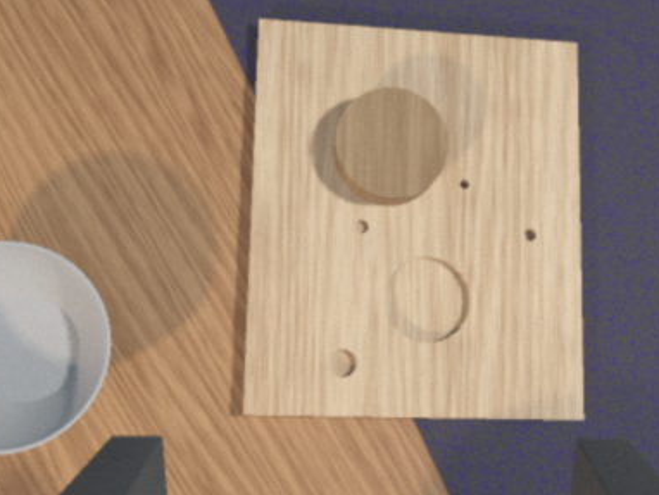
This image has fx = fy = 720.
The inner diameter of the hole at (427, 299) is 1.6 inches.
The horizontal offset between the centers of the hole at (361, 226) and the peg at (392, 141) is 1.5 inches.
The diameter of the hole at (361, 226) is 0.3 inches.
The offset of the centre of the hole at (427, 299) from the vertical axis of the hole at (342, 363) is 2.0 inches.
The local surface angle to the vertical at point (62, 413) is 32 deg.
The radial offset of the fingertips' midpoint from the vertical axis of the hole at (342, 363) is 1.2 inches.
